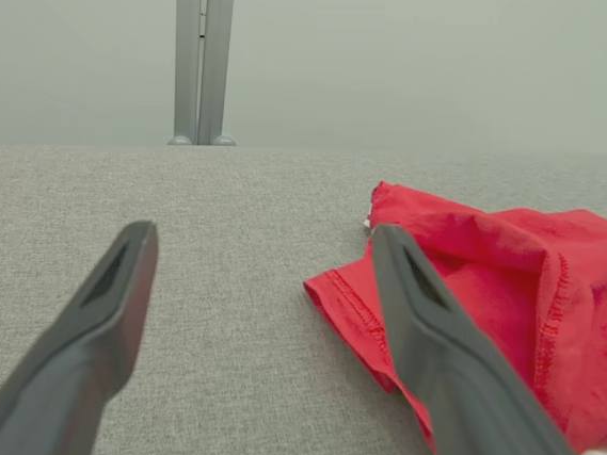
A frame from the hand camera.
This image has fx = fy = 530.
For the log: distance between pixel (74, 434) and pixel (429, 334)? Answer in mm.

54 mm

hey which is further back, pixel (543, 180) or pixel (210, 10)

pixel (210, 10)

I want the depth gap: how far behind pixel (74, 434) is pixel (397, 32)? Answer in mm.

737 mm

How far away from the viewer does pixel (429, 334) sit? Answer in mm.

84 mm

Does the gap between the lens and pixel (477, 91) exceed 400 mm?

yes

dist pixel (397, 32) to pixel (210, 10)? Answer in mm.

289 mm

